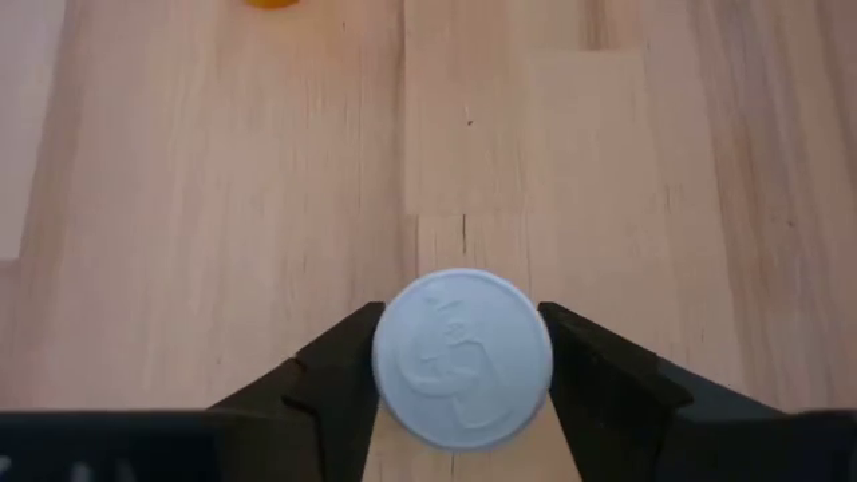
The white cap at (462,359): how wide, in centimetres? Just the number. 3.4
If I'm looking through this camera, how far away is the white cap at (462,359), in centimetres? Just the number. 8.3
